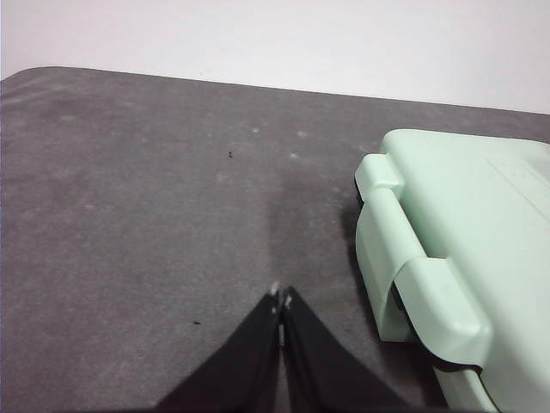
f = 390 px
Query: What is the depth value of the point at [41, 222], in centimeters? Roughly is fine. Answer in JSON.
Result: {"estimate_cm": 32}
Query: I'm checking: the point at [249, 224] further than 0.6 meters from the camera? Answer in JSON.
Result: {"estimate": false}
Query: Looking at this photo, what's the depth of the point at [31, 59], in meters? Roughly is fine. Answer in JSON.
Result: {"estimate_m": 0.64}
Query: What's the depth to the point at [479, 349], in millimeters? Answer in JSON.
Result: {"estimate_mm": 174}
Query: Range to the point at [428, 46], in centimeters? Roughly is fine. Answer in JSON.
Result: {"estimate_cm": 66}
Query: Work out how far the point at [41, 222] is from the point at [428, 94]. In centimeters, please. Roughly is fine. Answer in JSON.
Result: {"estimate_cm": 64}
